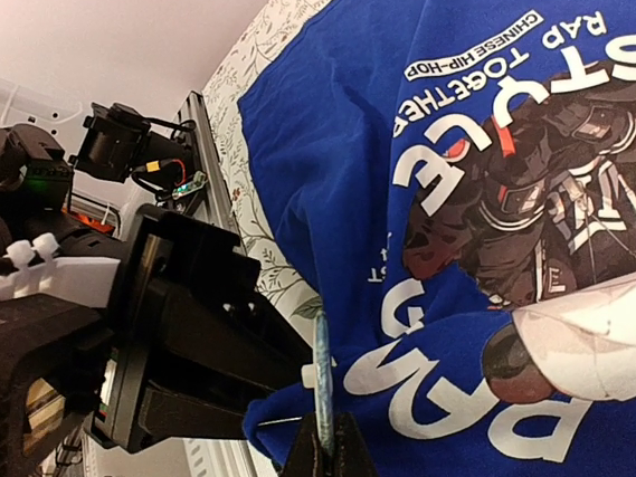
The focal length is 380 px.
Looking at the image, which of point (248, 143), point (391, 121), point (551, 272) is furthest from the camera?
point (248, 143)

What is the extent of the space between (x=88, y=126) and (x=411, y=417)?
407 mm

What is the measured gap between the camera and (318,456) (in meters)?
0.07

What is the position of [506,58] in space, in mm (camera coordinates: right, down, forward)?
(102, -97, 174)

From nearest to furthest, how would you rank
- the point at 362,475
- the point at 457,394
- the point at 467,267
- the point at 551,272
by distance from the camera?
1. the point at 362,475
2. the point at 457,394
3. the point at 551,272
4. the point at 467,267

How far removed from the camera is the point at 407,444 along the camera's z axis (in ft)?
0.36

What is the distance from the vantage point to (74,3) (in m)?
0.44

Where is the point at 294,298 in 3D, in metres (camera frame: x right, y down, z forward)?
(-0.015, 0.039, 0.243)

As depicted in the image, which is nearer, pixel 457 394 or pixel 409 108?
pixel 457 394

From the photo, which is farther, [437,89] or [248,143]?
[248,143]

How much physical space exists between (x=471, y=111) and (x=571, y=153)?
0.203 feet

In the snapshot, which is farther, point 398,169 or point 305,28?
point 305,28

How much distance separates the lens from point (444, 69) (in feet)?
0.66

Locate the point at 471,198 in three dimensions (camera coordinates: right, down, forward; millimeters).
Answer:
(71, -19, 167)

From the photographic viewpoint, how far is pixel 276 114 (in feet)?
1.11

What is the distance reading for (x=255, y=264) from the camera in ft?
0.57

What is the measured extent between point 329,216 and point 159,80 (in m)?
0.55

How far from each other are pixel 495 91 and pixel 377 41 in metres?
0.12

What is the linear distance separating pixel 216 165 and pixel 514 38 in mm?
331

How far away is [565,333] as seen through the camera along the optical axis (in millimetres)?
91

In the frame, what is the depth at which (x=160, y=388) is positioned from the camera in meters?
0.12

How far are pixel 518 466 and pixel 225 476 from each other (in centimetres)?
21.3

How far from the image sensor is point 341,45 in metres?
0.30
